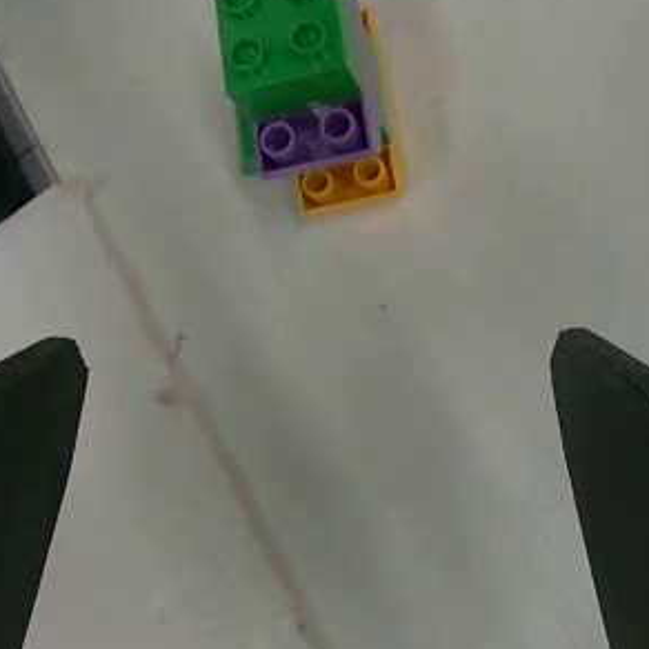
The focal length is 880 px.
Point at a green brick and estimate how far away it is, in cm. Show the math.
Location: (290, 34)
Edge pixels: (221, 53), (351, 23)
Apparent size = sqrt((351 - 221)^2 + (53 - 23)^2) = 133 px
Actual size: about 3.3 cm
Depth = focal length * actual size / apparent size = 880 * 3.3 / 133 = 21.8 cm
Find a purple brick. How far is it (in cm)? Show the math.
Location: (325, 134)
Edge pixels: (257, 151), (376, 123)
Apparent size = sqrt((376 - 257)^2 + (151 - 123)^2) = 122 px
Actual size: about 3.1 cm
Depth = focal length * actual size / apparent size = 880 * 3.1 / 122 = 22.4 cm
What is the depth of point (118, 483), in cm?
27.8
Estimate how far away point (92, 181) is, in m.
0.31
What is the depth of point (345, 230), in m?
0.28
